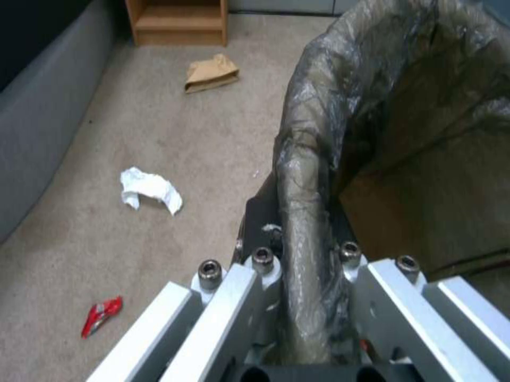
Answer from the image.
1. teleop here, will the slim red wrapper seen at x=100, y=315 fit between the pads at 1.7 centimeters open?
no
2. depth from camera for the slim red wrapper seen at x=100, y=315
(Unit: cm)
49.5 centimeters
